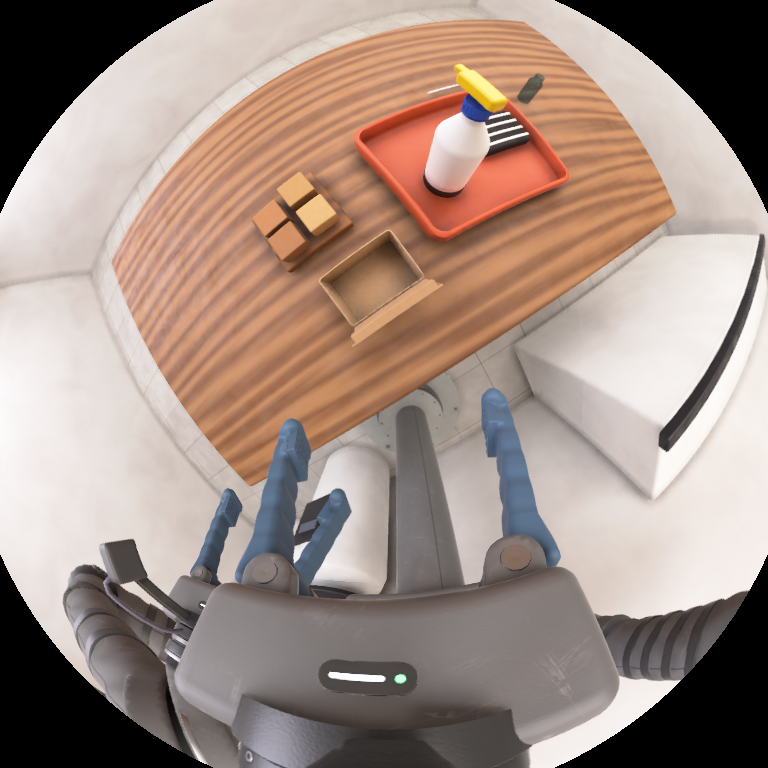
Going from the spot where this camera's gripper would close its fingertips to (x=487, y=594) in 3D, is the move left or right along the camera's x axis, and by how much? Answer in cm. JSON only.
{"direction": "right", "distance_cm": 1.7}

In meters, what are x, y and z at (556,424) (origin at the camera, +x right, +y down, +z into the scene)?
(0.819, 0.192, 1.000)

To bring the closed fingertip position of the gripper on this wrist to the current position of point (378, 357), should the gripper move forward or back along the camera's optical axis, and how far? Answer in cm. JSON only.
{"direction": "forward", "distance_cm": 27.5}

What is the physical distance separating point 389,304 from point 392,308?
0.245 ft

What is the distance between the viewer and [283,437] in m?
0.156

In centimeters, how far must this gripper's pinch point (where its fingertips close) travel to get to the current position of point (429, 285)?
16.8

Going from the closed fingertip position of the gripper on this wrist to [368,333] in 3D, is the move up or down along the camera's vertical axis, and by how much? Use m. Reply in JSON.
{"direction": "up", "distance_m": 0.085}

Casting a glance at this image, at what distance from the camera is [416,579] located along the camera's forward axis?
393 mm

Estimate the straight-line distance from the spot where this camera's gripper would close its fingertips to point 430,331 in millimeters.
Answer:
293

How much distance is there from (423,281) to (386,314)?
0.099 meters

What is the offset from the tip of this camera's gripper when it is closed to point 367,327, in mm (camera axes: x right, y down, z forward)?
(-24, -92, 104)

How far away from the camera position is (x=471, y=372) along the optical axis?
1.274 m

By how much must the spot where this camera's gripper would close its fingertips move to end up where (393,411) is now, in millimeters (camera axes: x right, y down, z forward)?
(40, 103, 1032)

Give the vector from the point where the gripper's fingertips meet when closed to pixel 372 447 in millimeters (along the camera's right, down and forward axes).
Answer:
(-73, 341, 1265)

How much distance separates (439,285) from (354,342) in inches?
4.62

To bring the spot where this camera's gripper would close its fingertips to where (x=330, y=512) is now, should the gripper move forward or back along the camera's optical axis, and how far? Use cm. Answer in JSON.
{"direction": "forward", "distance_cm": 3.0}

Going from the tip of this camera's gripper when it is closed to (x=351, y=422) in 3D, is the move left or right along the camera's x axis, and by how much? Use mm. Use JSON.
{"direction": "left", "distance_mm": 70}

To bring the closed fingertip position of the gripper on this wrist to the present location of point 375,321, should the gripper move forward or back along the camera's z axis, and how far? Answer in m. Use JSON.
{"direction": "forward", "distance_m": 0.102}

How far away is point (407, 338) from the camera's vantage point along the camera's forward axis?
1.433 ft

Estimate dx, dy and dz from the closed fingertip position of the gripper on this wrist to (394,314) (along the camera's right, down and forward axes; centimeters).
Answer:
(0.6, -10.5, 9.9)
